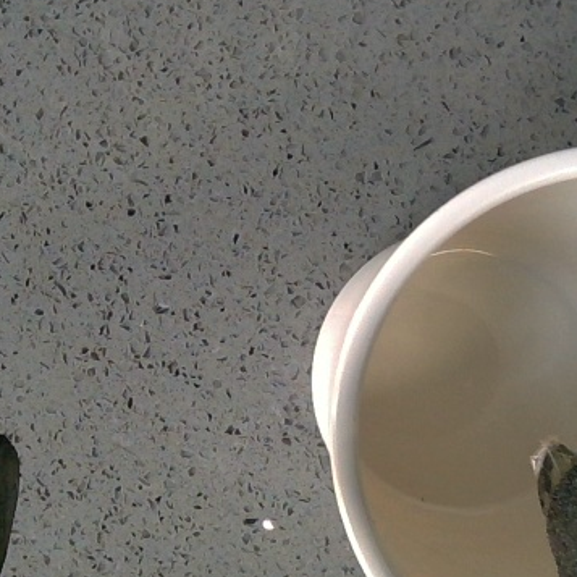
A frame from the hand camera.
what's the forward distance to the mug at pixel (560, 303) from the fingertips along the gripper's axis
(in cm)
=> Around 8.0 centimetres.
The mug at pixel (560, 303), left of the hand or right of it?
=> Right.
